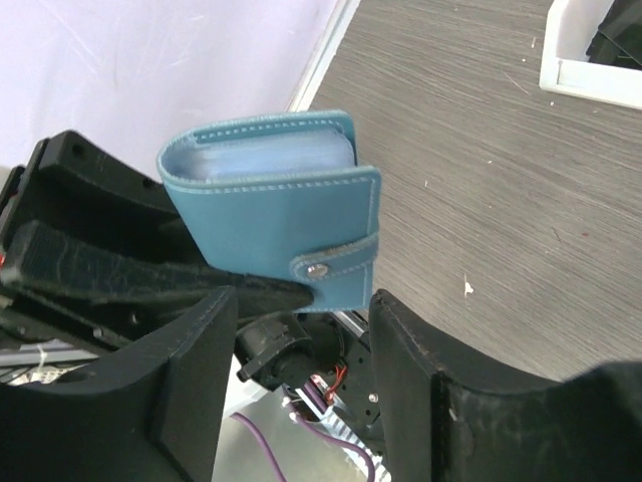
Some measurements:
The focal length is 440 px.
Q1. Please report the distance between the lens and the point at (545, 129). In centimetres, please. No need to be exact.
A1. In this image, the depth of the point at (545, 129) is roughly 41 centimetres.

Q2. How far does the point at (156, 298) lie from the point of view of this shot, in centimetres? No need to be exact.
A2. The camera sees the point at (156, 298) at a depth of 17 centimetres.

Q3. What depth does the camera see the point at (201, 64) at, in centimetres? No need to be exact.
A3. The z-distance from the camera to the point at (201, 64) is 57 centimetres.

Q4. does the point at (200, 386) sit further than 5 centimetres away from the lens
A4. Yes.

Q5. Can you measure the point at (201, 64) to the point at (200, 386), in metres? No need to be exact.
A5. The point at (201, 64) and the point at (200, 386) sit about 0.56 metres from each other.

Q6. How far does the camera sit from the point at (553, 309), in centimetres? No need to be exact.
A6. The range from the camera to the point at (553, 309) is 38 centimetres.

